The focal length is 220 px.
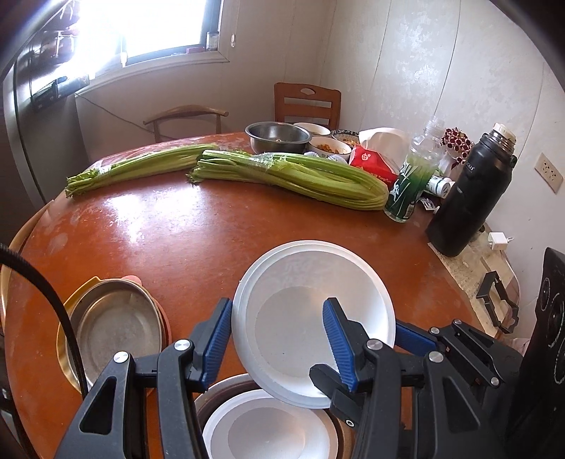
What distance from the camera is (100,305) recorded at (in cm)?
18.4

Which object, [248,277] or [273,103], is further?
[273,103]

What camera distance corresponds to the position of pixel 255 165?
38.8cm

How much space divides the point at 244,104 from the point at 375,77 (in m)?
0.768

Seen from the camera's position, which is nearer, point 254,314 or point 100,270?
point 254,314

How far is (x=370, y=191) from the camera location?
379 mm

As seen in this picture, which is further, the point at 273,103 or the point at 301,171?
the point at 273,103

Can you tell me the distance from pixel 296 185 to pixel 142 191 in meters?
0.316

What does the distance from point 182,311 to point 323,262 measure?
7.19 inches

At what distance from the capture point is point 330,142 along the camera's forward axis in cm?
52.5

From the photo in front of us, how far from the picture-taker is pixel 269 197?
1.311 feet

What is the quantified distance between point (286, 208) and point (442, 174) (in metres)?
0.625

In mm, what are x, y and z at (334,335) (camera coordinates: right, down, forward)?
(26, 43, 97)

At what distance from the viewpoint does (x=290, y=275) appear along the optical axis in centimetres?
15.6

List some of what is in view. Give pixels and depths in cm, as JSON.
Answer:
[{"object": "table", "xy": [177, 240], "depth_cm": 30.5}, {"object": "metal dish", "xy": [117, 328], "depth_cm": 17.7}, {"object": "white plate", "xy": [311, 318], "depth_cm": 16.1}, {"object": "brown-rimmed dish", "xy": [219, 388], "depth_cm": 14.9}]

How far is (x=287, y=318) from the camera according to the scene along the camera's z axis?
0.158 m

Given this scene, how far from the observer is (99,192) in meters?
0.361

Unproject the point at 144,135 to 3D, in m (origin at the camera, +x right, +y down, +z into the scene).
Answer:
(-0.790, -0.647, 0.957)
